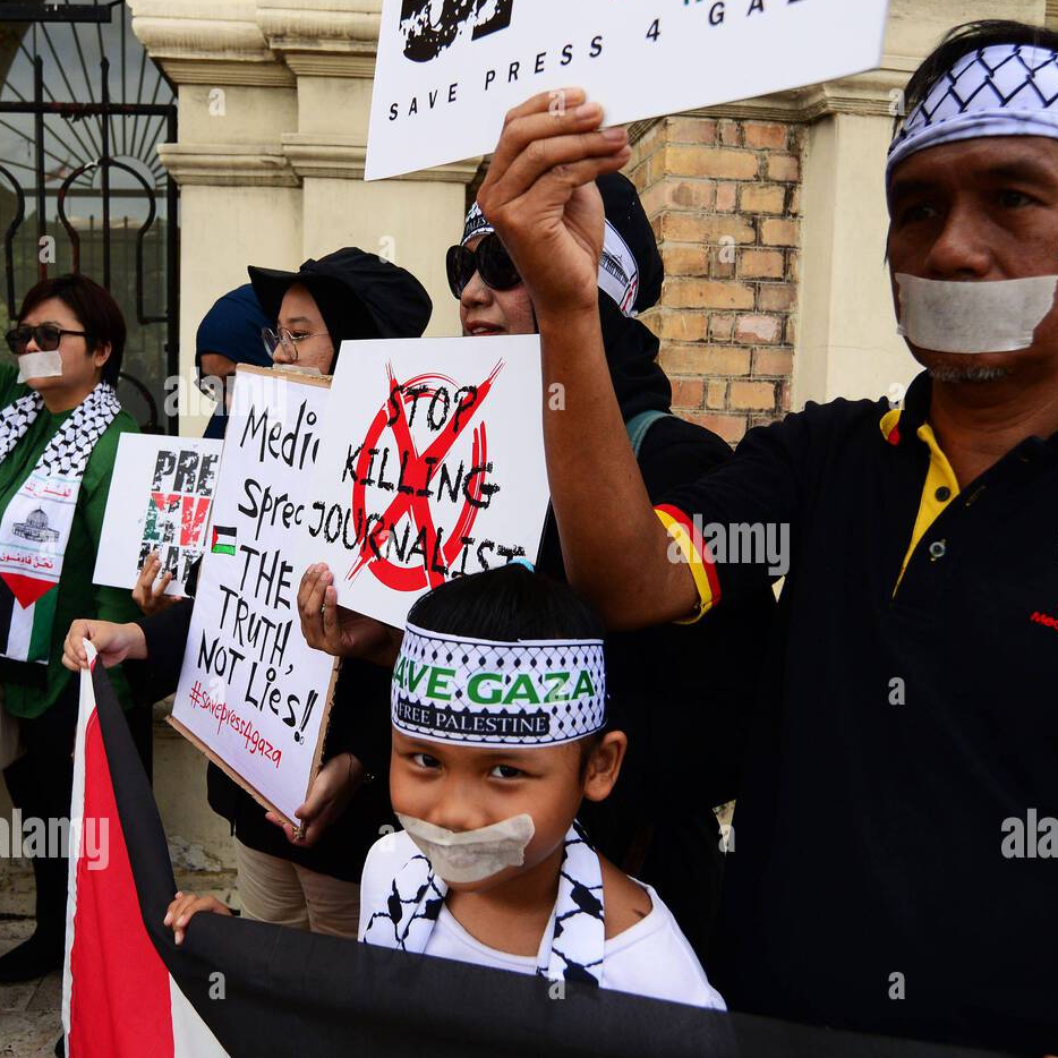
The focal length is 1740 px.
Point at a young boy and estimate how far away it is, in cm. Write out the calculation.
Location: (506, 798)
Opposite edges: (458, 581), (551, 979)
Apparent size = √((551 − 458)² + (979 − 581)²) = 409 px
Physical size ≈ 31.0 cm
Distance from the camera = focal length × physical size / apparent size = 1740 × 31.0 / 409 = 131.9 cm
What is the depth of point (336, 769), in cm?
174.7
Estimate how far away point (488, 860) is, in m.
1.30
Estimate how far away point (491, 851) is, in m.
1.30
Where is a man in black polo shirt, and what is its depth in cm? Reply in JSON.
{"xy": [1009, 642], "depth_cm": 115.7}
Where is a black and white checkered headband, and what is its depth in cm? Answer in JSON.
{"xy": [1035, 109], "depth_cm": 117.4}
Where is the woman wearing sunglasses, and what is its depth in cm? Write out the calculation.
Location: (654, 664)
Opposite edges: (600, 181), (700, 947)
Apparent size = √((700 − 600)² + (947 − 181)²) = 772 px
Physical size ≈ 67.0 cm
Distance from the camera = focal length × physical size / apparent size = 1740 × 67.0 / 772 = 151.0 cm
